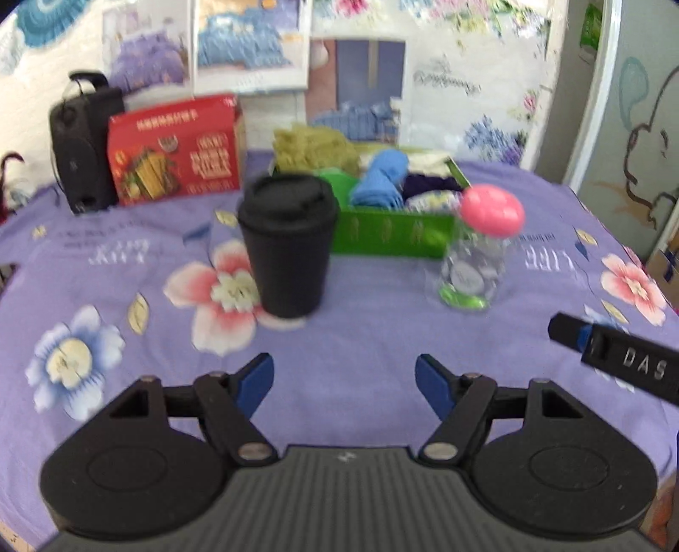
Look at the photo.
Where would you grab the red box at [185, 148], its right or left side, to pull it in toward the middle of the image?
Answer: Right.
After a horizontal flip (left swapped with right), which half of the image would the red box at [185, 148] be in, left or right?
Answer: Right.
